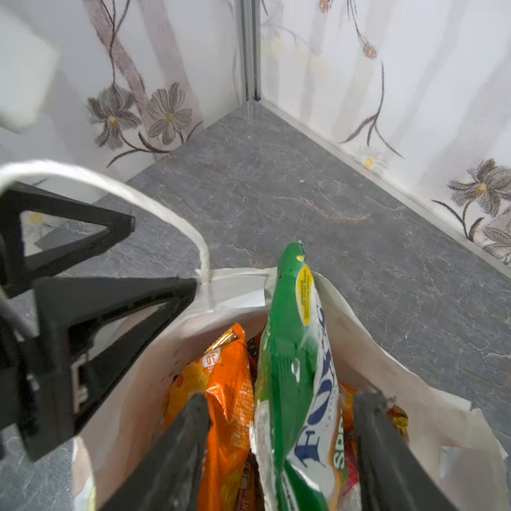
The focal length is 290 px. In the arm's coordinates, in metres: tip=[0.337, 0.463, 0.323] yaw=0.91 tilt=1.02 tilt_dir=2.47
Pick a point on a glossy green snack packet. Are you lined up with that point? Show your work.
Glossy green snack packet: at (297, 435)
Spot straight below the gripper: (273, 414)
Offset right in the picture ≈ 0.009 m
Offset up in the picture ≈ -0.007 m
Picture right, in the arm's axes = (cos(yaw), sin(yaw)) = (cos(0.91), sin(0.91)) = (0.614, 0.790)
Picture up, in the arm's axes = (-sin(yaw), cos(yaw)) = (-0.790, 0.614)
Move = offset right × picture right + offset up × picture up = 0.009 × (0.614, 0.790) + (-0.007) × (-0.790, 0.614) = (0.011, 0.003) m
New position = tip + move = (0.337, 0.463) + (0.011, 0.003) = (0.348, 0.466) m
Length of the move = √(0.011² + 0.003²) = 0.011 m
Lined up (within 0.02 m)? 0.011 < 0.02, so yes
